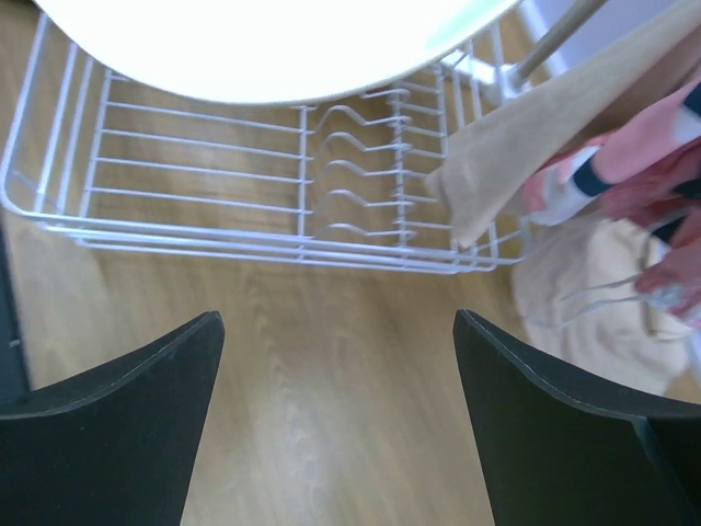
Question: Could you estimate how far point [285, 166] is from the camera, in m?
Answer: around 0.458 m

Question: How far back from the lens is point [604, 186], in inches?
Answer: around 7.7 in

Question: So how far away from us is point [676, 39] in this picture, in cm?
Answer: around 18.3 cm

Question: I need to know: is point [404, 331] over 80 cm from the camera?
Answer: nope

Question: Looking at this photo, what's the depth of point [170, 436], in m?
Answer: around 0.108 m

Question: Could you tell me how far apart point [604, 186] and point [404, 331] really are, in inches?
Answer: around 11.0 in

